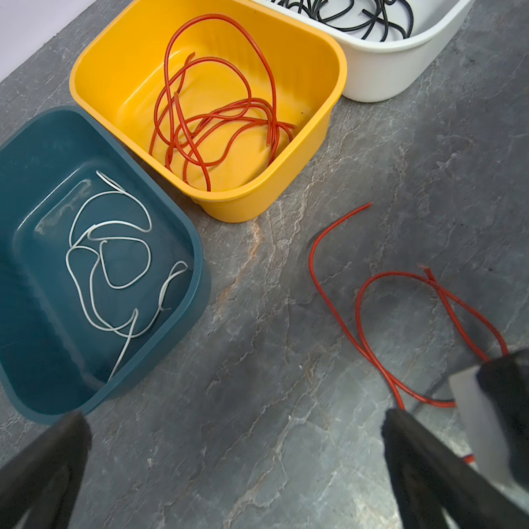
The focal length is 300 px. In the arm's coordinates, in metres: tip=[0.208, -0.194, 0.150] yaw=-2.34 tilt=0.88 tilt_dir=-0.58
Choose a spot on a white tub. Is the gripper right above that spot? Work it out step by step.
White tub: pixel (384, 65)
Spot straight below the gripper: (268, 408)
Offset right in the picture ≈ 0.110 m
Offset up in the picture ≈ 0.232 m
Picture right, in the arm's axes = (cos(yaw), sin(yaw)) = (cos(-2.34), sin(-2.34)) = (-0.696, -0.718)
Picture up, in the arm's axes = (-sin(yaw), cos(yaw)) = (0.718, -0.696)
Move = offset right × picture right + offset up × picture up = 0.110 × (-0.696, -0.718) + 0.232 × (0.718, -0.696) = (0.090, -0.240) m
New position = tip + move = (0.208, -0.194) + (0.090, -0.240) = (0.298, -0.434) m
Distance to move = √(0.090² + (-0.240)²) = 0.256 m
Lined up (within 0.02 m)? 0.256 ≥ 0.02, so no
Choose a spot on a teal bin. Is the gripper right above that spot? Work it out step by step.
Teal bin: pixel (16, 203)
Spot straight below the gripper: (268, 408)
Offset right in the picture ≈ -0.248 m
Offset up in the picture ≈ 0.183 m
Picture right, in the arm's axes = (cos(yaw), sin(yaw)) = (cos(-2.34), sin(-2.34)) = (-0.696, -0.718)
Picture up, in the arm's axes = (-sin(yaw), cos(yaw)) = (0.718, -0.696)
Move = offset right × picture right + offset up × picture up = -0.248 × (-0.696, -0.718) + 0.183 × (0.718, -0.696) = (0.304, 0.051) m
New position = tip + move = (0.208, -0.194) + (0.304, 0.051) = (0.512, -0.143) m
Distance to move = √(0.304² + 0.051²) = 0.308 m
Lined up (within 0.02 m)? 0.308 ≥ 0.02, so no
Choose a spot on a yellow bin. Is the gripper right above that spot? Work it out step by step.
Yellow bin: pixel (116, 74)
Spot straight below the gripper: (268, 408)
Offset right in the picture ≈ -0.143 m
Offset up in the picture ≈ 0.311 m
Picture right, in the arm's axes = (cos(yaw), sin(yaw)) = (cos(-2.34), sin(-2.34)) = (-0.696, -0.718)
Picture up, in the arm's axes = (-sin(yaw), cos(yaw)) = (0.718, -0.696)
Move = offset right × picture right + offset up × picture up = -0.143 × (-0.696, -0.718) + 0.311 × (0.718, -0.696) = (0.323, -0.114) m
New position = tip + move = (0.208, -0.194) + (0.323, -0.114) = (0.531, -0.308) m
Distance to move = √(0.323² + (-0.114)²) = 0.343 m
Lined up (within 0.02 m)? 0.343 ≥ 0.02, so no
